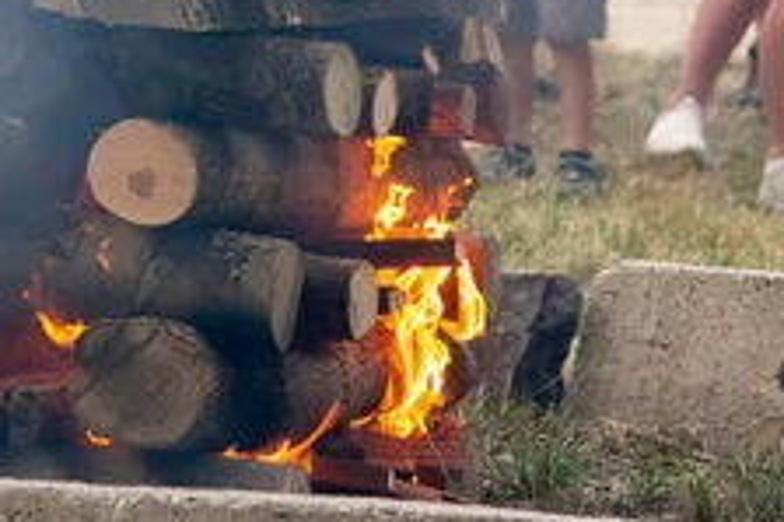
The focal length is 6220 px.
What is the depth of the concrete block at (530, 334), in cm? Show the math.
Edge pixels: (544, 272), (511, 406)
True size ~ 25.2 cm
Size in pixels = sqrt((544 - 511)**2 + (406 - 272)**2) = 138 px
Depth = focal length * true size / size in pixels = 6220 * 25.2 / 138 = 1135.8 cm
